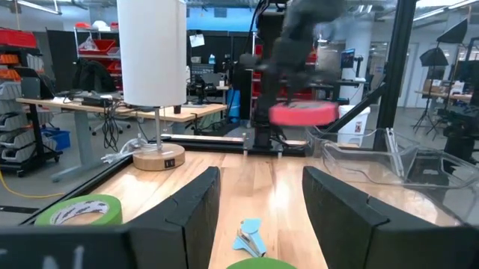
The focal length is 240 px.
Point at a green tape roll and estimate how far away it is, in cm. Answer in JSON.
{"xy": [102, 204], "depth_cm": 42.9}
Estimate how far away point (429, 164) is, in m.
0.582
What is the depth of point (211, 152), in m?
0.786
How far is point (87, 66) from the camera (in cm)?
353.5
